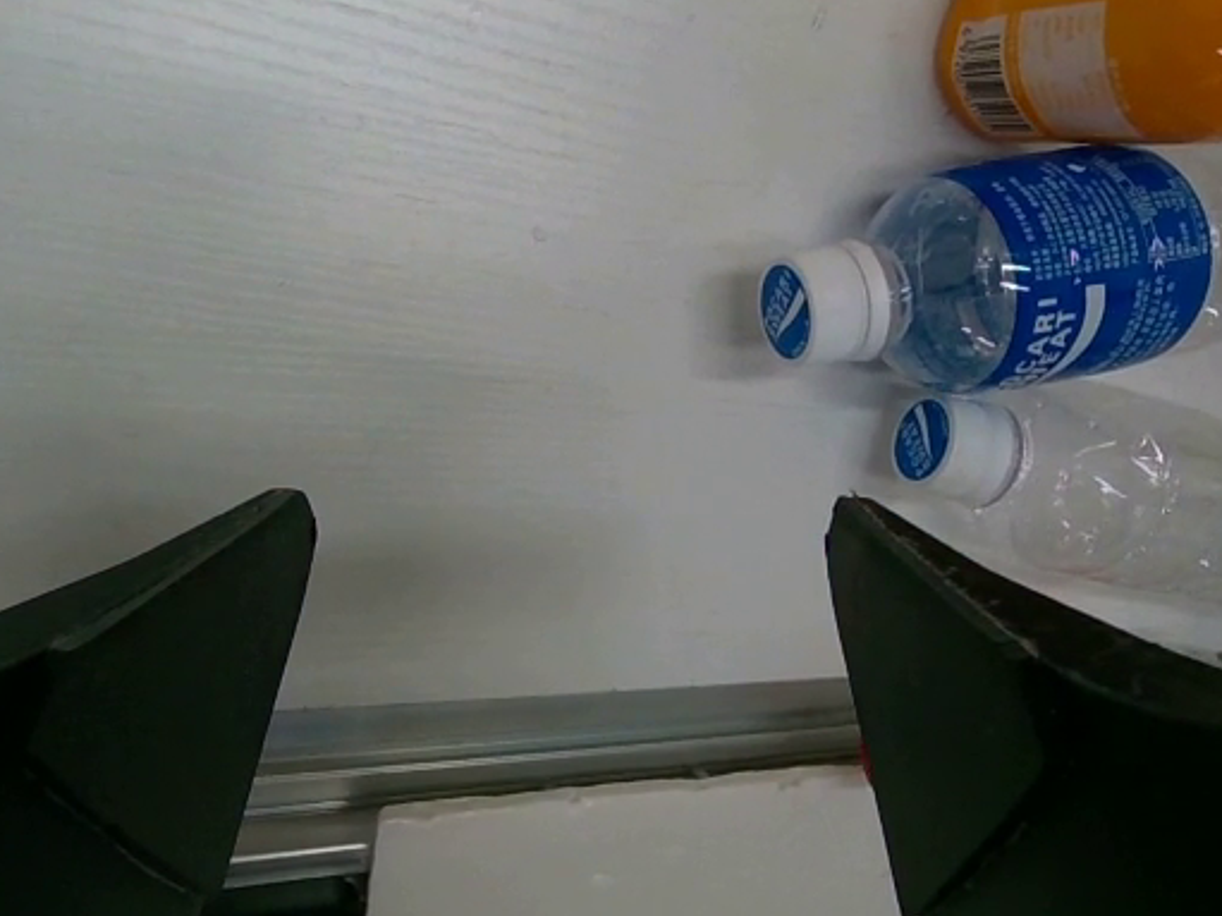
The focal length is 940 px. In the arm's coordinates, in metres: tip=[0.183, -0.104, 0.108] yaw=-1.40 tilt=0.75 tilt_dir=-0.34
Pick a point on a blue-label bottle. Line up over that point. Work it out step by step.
Blue-label bottle: at (1048, 269)
Going straight down, the gripper lands at: (420, 385)
Gap right in the image ≈ 0.142 m
Gap up in the image ≈ 0.029 m
Image right, in the arm's axes = (cos(yaw), sin(yaw)) = (cos(-1.40), sin(-1.40)) = (0.170, -0.985)
Image up, in the arm's axes = (-sin(yaw), cos(yaw)) = (0.985, 0.170)
Move = gap right × image right + gap up × image up = 0.142 × (0.170, -0.985) + 0.029 × (0.985, 0.170) = (0.053, -0.135) m
New position = tip + move = (0.183, -0.104) + (0.053, -0.135) = (0.236, -0.239) m
Distance to move = √(0.053² + (-0.135)²) = 0.145 m
Lined up before moving (within 0.02 m)? 0.145 ≥ 0.02, so no
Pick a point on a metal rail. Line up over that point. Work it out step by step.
Metal rail: at (570, 747)
Going straight down, the gripper lands at: (420, 385)
Gap right in the image ≈ 0.043 m
Gap up in the image ≈ -0.121 m
Image right, in the arm's axes = (cos(yaw), sin(yaw)) = (cos(-1.40), sin(-1.40)) = (0.170, -0.985)
Image up, in the arm's axes = (-sin(yaw), cos(yaw)) = (0.985, 0.170)
Move = gap right × image right + gap up × image up = 0.043 × (0.170, -0.985) + (-0.121) × (0.985, 0.170) = (-0.112, -0.063) m
New position = tip + move = (0.183, -0.104) + (-0.112, -0.063) = (0.071, -0.167) m
Distance to move = √((-0.112)² + (-0.063)²) = 0.129 m
Lined up before moving (within 0.02 m)? 0.129 ≥ 0.02, so no
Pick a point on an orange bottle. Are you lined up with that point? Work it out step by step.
Orange bottle: at (1144, 5)
Going straight down, the gripper lands at: (420, 385)
Gap right in the image ≈ 0.153 m
Gap up in the image ≈ 0.089 m
Image right, in the arm's axes = (cos(yaw), sin(yaw)) = (cos(-1.40), sin(-1.40)) = (0.170, -0.985)
Image up, in the arm's axes = (-sin(yaw), cos(yaw)) = (0.985, 0.170)
Move = gap right × image right + gap up × image up = 0.153 × (0.170, -0.985) + 0.089 × (0.985, 0.170) = (0.114, -0.136) m
New position = tip + move = (0.183, -0.104) + (0.114, -0.136) = (0.297, -0.240) m
Distance to move = √(0.114² + (-0.136)²) = 0.177 m
Lined up (within 0.02 m)? 0.177 ≥ 0.02, so no
